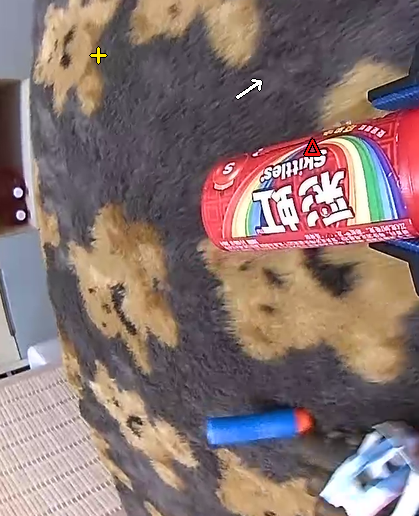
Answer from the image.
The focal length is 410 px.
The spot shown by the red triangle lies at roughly 106 mm from the camera.
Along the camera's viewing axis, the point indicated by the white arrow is 138 mm out.
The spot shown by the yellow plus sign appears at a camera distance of 218 mm.
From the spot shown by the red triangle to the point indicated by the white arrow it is 47 mm.
